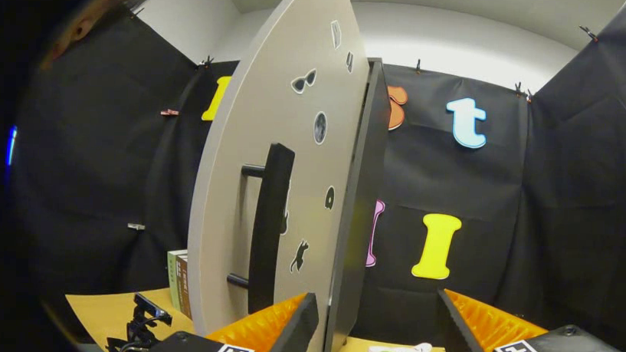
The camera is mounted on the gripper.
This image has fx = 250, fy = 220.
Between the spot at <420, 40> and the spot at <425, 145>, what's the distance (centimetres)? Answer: I'd say 96.2 centimetres.
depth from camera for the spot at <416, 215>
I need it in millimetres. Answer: Roughly 917 millimetres.
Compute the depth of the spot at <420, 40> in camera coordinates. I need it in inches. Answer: About 50.5 inches.
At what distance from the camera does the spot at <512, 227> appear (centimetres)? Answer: Around 77.7 centimetres.
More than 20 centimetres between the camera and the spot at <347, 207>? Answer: Yes.
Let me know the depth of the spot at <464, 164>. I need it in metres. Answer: 0.892 metres, roughly.
